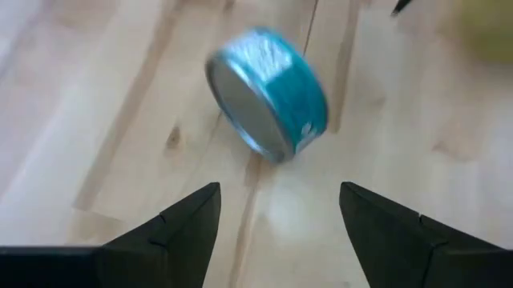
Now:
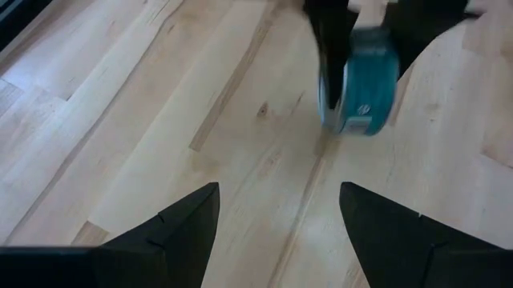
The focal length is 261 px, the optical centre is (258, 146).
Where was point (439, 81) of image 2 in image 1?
[379, 71]
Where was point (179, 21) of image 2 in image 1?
[44, 29]
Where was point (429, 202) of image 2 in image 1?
hidden
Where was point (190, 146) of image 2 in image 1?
[75, 205]
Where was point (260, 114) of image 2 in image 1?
[171, 143]
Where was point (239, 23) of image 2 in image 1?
[131, 25]
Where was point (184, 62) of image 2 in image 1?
[58, 86]
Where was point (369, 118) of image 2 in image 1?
moved
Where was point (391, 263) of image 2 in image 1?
on the gripper
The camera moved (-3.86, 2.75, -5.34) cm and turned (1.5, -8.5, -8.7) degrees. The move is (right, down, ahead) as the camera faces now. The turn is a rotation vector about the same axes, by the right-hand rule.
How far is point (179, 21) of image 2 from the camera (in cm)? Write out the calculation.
Same point in image 1: (44, 29)
Lens distortion: small
With the camera's turn undone = (44, 29) rotated by (-1.5, 8.5, 8.7) degrees = (121, 23)
Shift in x = 121 − 179 = -58 px
Pixels from centre = 121 − 258 = -137 px
Depth = (focal length × move right − pixels from centre × move ahead) ÷ shift = (261 × (-3.86) − (-137) × (-5.34)) ÷ (-58) = (-1007.46 − 731.58) ÷ (-58) = -1739.04 ÷ (-58) = 30.0 cm
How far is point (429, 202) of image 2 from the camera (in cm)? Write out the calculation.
Same point in image 1: hidden, so can't triangulate
Depth ≈ 24.1 cm
